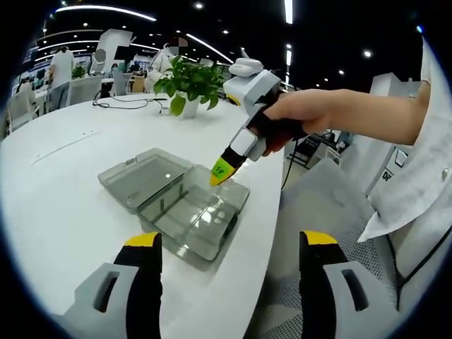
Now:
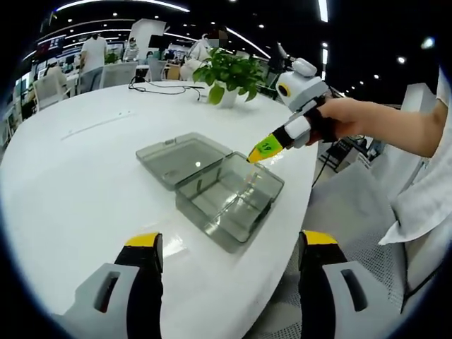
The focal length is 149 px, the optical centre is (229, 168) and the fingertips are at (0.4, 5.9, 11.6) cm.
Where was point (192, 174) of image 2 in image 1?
[154, 194]
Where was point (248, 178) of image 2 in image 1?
[213, 190]
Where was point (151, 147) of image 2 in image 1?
[112, 169]
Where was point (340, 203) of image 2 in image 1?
[312, 202]
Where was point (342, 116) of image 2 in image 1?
[301, 114]
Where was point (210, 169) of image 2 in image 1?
[171, 186]
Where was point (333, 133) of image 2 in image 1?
[302, 131]
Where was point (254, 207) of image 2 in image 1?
[222, 220]
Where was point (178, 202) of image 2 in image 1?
[143, 225]
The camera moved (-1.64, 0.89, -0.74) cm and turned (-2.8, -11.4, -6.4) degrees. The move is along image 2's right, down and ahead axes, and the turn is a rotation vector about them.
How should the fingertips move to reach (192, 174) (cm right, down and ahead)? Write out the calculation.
Match in image 1: (154, 194)
Lens distortion: small
Corrected for the turn = (154, 194) rotated by (2.8, 11.4, 6.4) degrees = (187, 179)
Parallax in x = 187 - 192 = -5 px, too small to triangulate
Depth by eye ≈ 21.9 cm
Right of the camera = (x - centre x) × depth / focal length = (192 - 229) × 21.9 / 149 = -5.4 cm
Down from the camera = (y - centre y) × depth / focal length = (174 - 168) × 21.9 / 149 = 0.9 cm
From the fingertips = (right, down, depth) - fingertips = (-5.4, 0.9, 21.9) - (0.4, 5.9, 11.6) = (-5.8, -5.0, 10.3) cm
If I closed now, would that point be between the fingertips? no
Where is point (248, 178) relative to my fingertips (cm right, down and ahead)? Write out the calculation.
Match in image 1: (213, 190)
Lens distortion: small
Corrected for the turn = (213, 190) rotated by (2.8, 11.4, 6.4) degrees = (241, 182)
Parallax in x = 241 - 248 = -7 px, too small to triangulate
Depth by eye ≈ 30.0 cm
Right of the camera ≈ 4.0 cm
Down from the camera ≈ 1.9 cm
From the fingertips = (right, down, depth) - fingertips = (4.0, 1.9, 30.0) - (0.4, 5.9, 11.6) = (3.6, -4.0, 18.4) cm
If I closed now, would that point be between the fingertips? no
